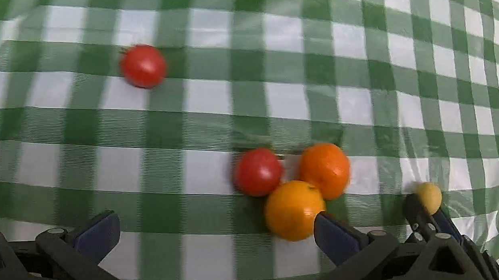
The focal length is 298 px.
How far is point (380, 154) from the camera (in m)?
0.218
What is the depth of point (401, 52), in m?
0.235
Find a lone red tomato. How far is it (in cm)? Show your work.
Position in the image: (142, 66)
Edges: (140, 88), (144, 44)
Span in the image = √((144 − 140)² + (88 − 44)²) = 44 px
Physical span ≈ 3.2 cm
Depth = focal length × physical span / span in the image = 298 × 3.2 / 44 = 21.7 cm
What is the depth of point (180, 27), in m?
0.222
